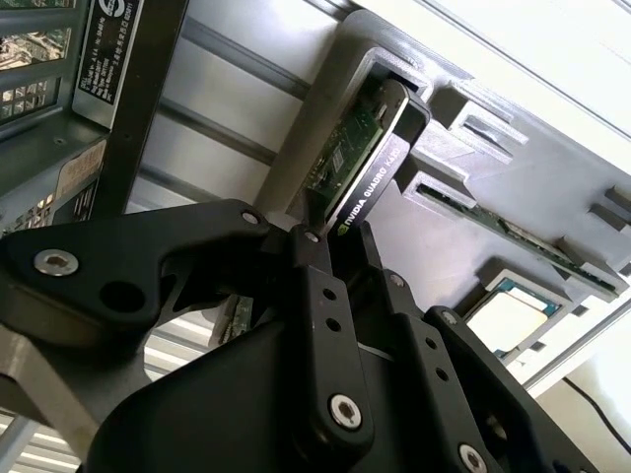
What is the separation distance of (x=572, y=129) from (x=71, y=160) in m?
0.24

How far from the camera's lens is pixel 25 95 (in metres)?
0.14

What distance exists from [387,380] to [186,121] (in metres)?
0.17

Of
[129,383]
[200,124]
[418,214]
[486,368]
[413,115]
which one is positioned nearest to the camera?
[129,383]

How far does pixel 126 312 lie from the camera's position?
0.06m

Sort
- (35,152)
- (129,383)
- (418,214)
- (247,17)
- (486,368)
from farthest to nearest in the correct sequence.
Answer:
1. (418,214)
2. (247,17)
3. (35,152)
4. (486,368)
5. (129,383)

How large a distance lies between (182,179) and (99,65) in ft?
0.22

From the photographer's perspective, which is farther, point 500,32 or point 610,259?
point 610,259

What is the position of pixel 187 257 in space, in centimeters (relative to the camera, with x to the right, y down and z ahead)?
(-2.9, 0.5, 9.0)

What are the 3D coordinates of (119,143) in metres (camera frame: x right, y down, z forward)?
(-0.093, -0.044, 0.185)

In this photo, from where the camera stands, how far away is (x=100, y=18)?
6.22 inches

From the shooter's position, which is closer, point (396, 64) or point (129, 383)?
point (129, 383)

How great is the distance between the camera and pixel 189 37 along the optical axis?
179mm

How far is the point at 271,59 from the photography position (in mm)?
184

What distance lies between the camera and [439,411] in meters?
0.07

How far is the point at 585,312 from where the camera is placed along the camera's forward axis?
0.873ft

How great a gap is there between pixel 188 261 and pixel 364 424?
5.4cm

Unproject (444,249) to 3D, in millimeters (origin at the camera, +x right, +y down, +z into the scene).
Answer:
(77, 9, 232)

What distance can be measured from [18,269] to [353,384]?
58mm

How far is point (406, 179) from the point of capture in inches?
7.51

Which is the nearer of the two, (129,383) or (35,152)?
(129,383)

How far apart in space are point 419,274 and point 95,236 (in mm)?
200

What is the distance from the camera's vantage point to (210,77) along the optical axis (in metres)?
0.19
